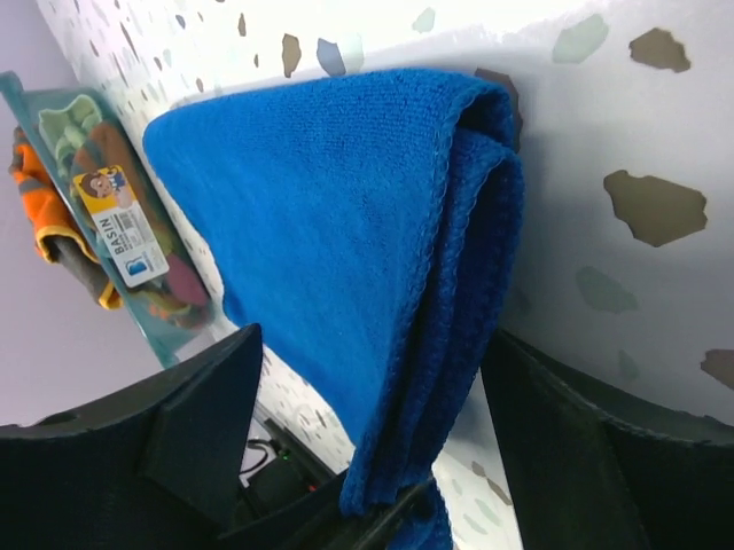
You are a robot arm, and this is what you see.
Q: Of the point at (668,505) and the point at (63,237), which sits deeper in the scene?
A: the point at (63,237)
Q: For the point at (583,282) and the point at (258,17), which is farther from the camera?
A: the point at (258,17)
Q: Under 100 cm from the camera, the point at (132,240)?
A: yes
